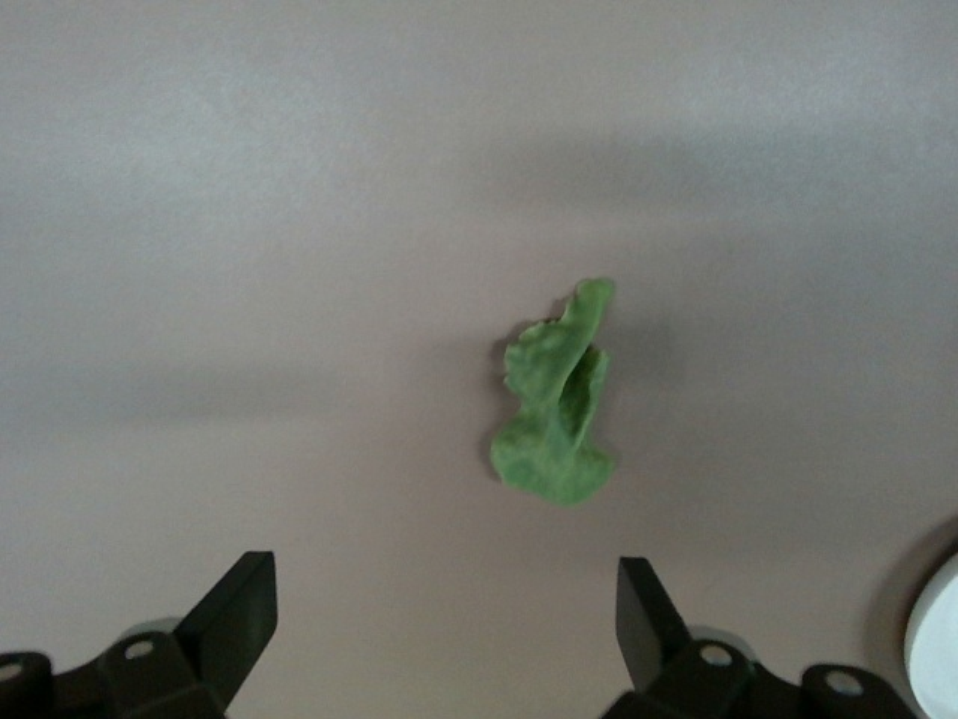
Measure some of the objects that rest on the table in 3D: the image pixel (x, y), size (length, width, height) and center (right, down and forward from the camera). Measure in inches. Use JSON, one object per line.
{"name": "green lettuce leaf", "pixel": [557, 376], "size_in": [4.7, 2.5, 1.6], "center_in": [1.7, 0.8, 12.3]}

